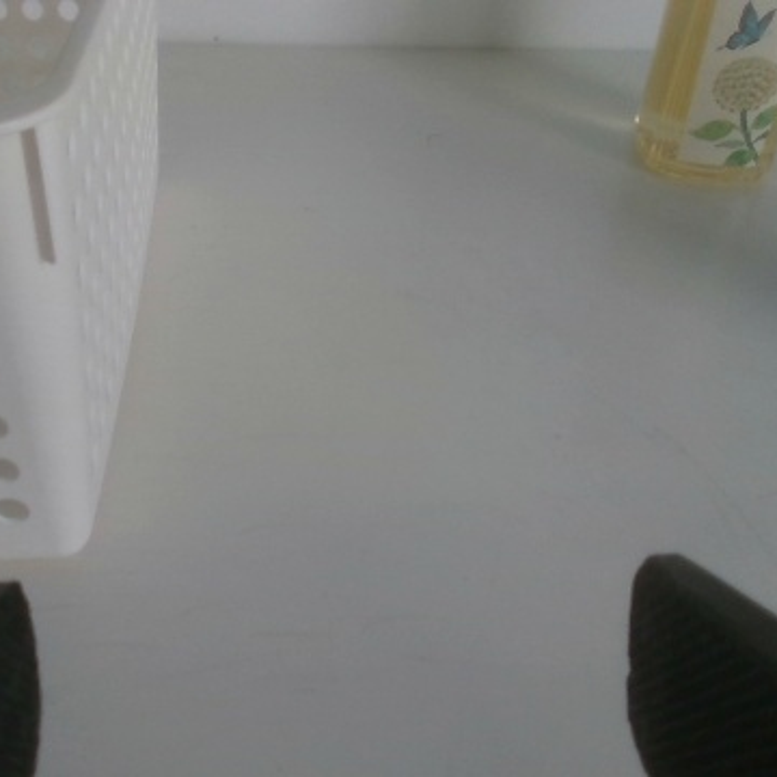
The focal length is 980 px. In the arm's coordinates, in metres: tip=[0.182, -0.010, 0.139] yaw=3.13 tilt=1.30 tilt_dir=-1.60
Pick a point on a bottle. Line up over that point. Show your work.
Bottle: pixel (734, 44)
Where the gripper would land: below the image
Gap right in the image ≈ 0.183 m
Gap up in the image ≈ 0.342 m
Image right, in the arm's axes = (cos(yaw), sin(yaw)) = (cos(3.13), sin(3.13)) = (-1.000, 0.012)
Image up, in the arm's axes = (-sin(yaw), cos(yaw)) = (-0.012, -1.000)
Move = gap right * image right + gap up * image up = 0.183 * (-1.000, 0.012) + 0.342 * (-0.012, -1.000) = (-0.187, -0.340) m
New position = tip + move = (0.182, -0.010) + (-0.187, -0.340) = (-0.005, -0.350) m
Distance to move = sqrt((-0.187)^2 + (-0.340)^2) = 0.388 m
Lined up to begin with (within 0.02 m)? 0.388 >= 0.02, so no
